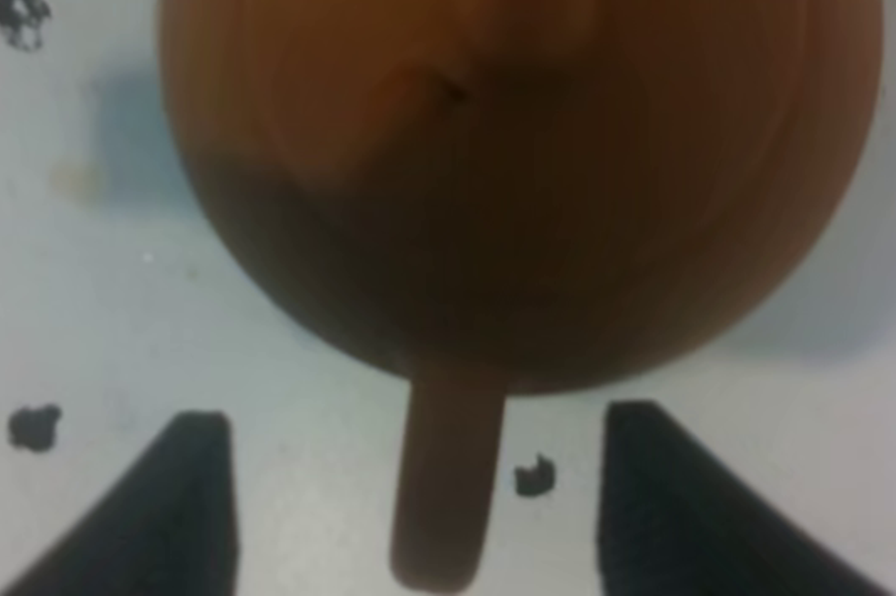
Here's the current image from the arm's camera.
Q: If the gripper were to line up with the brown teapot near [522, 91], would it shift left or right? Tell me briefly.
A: I'd say right.
